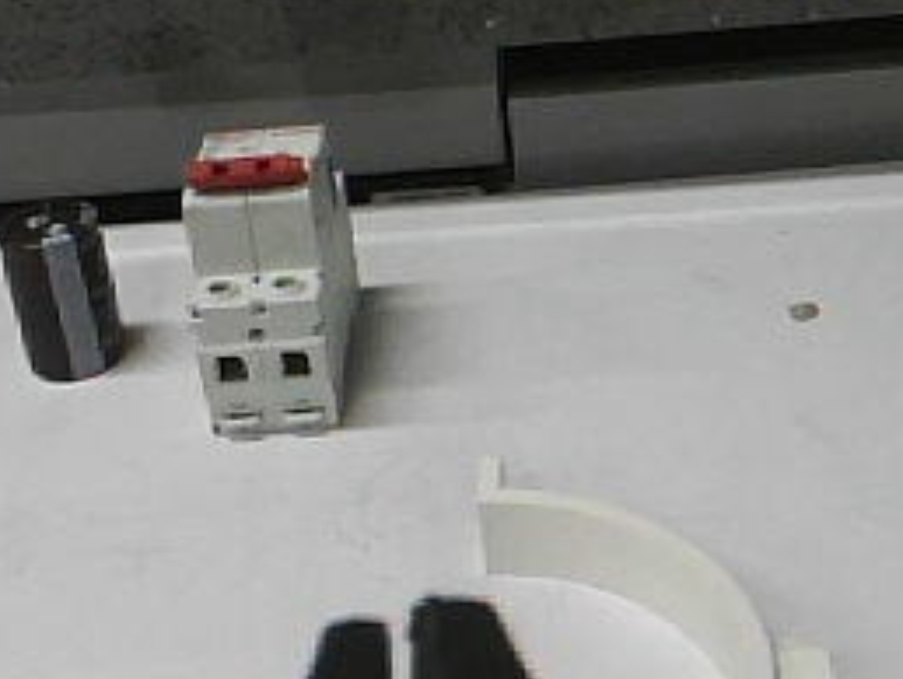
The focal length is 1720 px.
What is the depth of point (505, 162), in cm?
58.9
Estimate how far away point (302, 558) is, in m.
0.42
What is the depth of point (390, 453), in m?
0.46
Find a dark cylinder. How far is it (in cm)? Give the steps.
Position in the image: (47, 243)
Opposite edges: (39, 204), (86, 376)
Size in pixels = sqrt((86 - 39)^2 + (376 - 204)^2) = 178 px
Physical size: about 5.2 cm
Distance = focal length * physical size / size in pixels = 1720 * 5.2 / 178 = 50.2 cm
